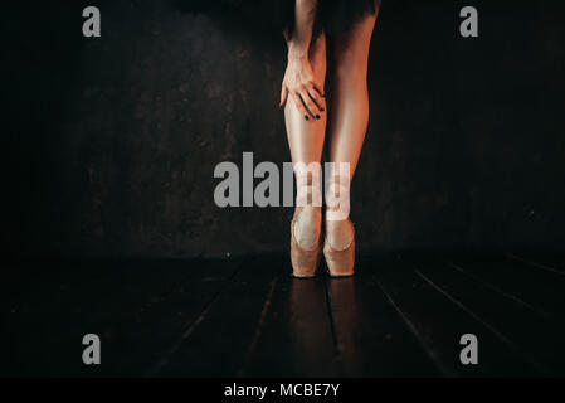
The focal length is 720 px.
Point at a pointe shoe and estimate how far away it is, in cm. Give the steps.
Position in the image: (302, 255)
Opposite edges: (296, 208), (308, 277)
Apparent span = √((308 − 296)² + (277 − 208)²) = 70 px
True span ≈ 17.5 cm
Depth = focal length × true span ÷ apparent span = 720 × 17.5 ÷ 70 = 180.0 cm
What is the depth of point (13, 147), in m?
2.124
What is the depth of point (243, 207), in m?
2.168
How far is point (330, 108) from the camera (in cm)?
184.7
